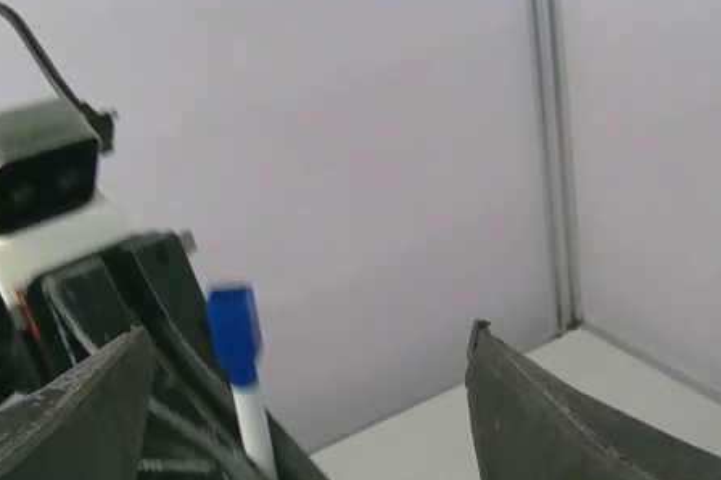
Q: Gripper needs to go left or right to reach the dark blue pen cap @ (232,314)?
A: left
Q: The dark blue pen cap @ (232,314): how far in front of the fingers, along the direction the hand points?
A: 0.039 metres
